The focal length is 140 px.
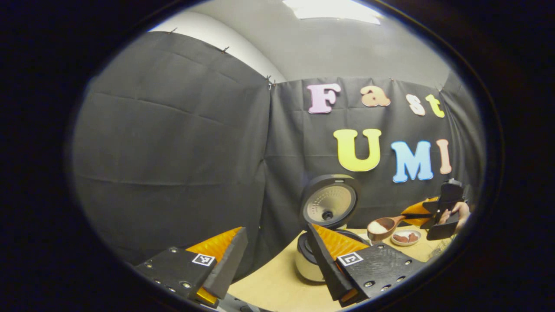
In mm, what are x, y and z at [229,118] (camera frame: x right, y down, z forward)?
(-319, -292, 847)

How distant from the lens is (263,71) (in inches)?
83.37

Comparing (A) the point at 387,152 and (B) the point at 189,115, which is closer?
(B) the point at 189,115

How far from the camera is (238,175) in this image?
88.4 centimetres

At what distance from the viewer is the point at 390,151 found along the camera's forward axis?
2.397ft

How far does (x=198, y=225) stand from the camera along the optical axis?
56.9 cm

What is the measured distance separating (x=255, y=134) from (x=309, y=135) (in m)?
0.427

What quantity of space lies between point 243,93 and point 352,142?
0.927 metres

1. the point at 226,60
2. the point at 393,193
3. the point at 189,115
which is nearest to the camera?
the point at 189,115

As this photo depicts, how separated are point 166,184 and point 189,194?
0.460 ft

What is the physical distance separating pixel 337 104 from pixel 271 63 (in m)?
2.425

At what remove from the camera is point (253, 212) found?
3.121 ft

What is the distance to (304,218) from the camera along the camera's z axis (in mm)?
490

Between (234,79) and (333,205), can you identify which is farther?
(234,79)

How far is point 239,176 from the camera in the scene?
887 mm

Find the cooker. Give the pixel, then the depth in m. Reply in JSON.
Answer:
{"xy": [309, 260], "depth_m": 0.309}

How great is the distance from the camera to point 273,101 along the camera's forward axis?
48.97 inches

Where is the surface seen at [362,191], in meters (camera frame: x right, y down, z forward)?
(0.571, 0.261, 0.786)
